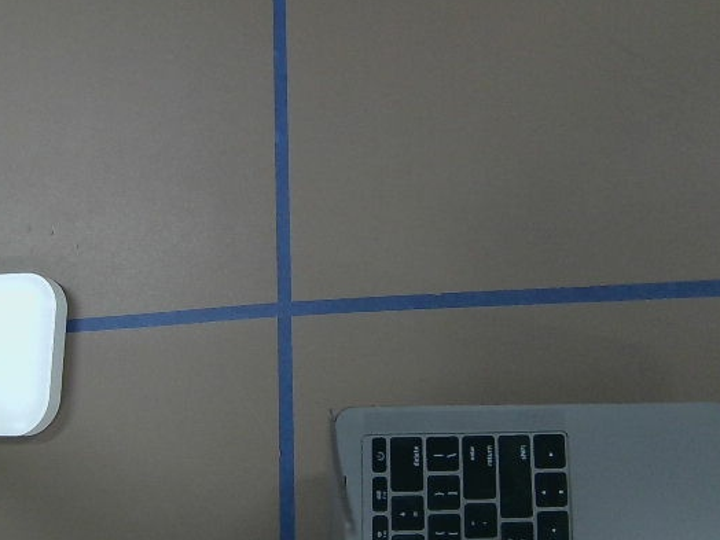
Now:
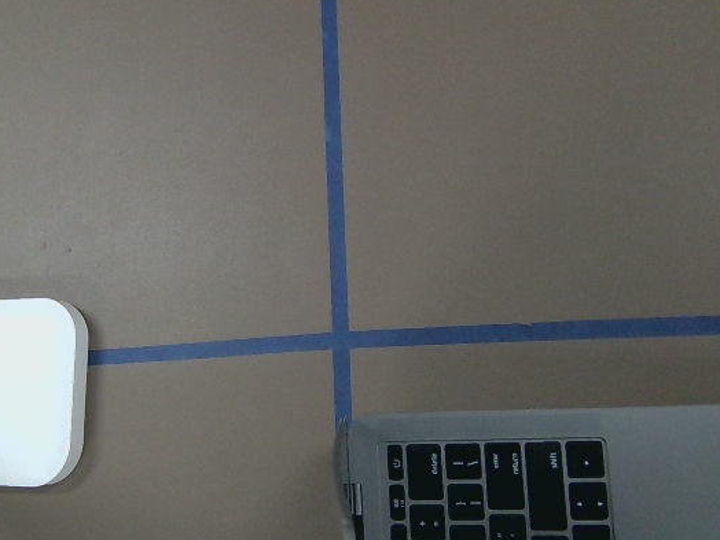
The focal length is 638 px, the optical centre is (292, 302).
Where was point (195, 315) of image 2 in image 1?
[161, 288]
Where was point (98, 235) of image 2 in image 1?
[77, 220]
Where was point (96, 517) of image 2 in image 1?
[70, 463]
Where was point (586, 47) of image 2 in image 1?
[489, 68]
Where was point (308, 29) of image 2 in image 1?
[263, 47]
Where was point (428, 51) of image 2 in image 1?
[361, 69]
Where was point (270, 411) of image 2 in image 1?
[222, 370]
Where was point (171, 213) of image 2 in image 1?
[142, 202]
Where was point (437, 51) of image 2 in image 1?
[369, 69]
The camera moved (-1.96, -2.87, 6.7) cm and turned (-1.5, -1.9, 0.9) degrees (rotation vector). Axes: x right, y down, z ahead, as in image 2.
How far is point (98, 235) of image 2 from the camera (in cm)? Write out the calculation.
Match in image 1: (77, 220)
Lens distortion: small
Without the rotation = (77, 220) rotated by (1.5, 1.9, -0.9) degrees = (98, 207)
Disparity in y = 207 - 235 = -28 px
Pixels from centre = 207 - 302 = -95 px
Depth = (focal length × move down - pixels from centre × move ahead) / disparity = (638 × (-2.87) - (-95) × 6.7) / (-28) = (-1831.06 - (-636.5)) / (-28) = -1194.56 / (-28) = 42.7 cm
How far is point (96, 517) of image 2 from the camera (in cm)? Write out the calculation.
Match in image 1: (70, 463)
Lens distortion: small
Without the rotation = (70, 463) rotated by (1.5, 1.9, -0.9) degrees = (97, 447)
Disparity in y = 447 - 517 = -70 px
Pixels from centre = 447 - 302 = 145 px
Depth = (focal length × move down - pixels from centre × move ahead) / disparity = (638 × (-2.87) - 145 × 6.7) / (-70) = (-1831.06 - 971.5) / (-70) = -2802.56 / (-70) = 40.0 cm
